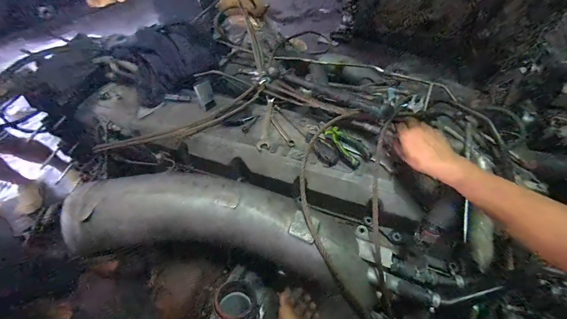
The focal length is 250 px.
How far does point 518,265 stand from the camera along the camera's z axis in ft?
1.508

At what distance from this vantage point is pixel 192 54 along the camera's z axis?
77.5cm

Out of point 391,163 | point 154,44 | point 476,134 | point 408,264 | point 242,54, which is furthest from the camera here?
point 242,54

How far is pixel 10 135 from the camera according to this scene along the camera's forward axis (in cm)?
134.7

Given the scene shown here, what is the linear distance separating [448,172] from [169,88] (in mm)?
740

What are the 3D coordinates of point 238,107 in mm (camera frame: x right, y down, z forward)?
(-128, -147, 707)

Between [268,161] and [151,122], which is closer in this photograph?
[268,161]

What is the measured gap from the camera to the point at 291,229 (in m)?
0.457

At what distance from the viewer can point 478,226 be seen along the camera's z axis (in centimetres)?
52.0

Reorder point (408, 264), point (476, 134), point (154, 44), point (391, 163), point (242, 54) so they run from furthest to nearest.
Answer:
1. point (242, 54)
2. point (154, 44)
3. point (476, 134)
4. point (391, 163)
5. point (408, 264)

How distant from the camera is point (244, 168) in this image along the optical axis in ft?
2.029

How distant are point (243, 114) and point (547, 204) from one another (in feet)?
2.018

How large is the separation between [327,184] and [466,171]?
0.844 ft

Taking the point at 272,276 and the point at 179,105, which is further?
the point at 179,105

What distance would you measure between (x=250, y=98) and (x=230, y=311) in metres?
0.536

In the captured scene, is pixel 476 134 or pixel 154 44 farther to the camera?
pixel 154 44

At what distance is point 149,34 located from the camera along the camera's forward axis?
0.740 m

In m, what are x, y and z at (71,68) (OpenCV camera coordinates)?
(-0.637, -0.274, 0.745)

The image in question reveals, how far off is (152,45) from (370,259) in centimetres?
80.9

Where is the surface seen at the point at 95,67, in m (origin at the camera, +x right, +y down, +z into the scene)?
(-0.586, -0.287, 0.775)

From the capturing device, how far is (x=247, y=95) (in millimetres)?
727

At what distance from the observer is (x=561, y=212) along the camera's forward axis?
33.3 centimetres
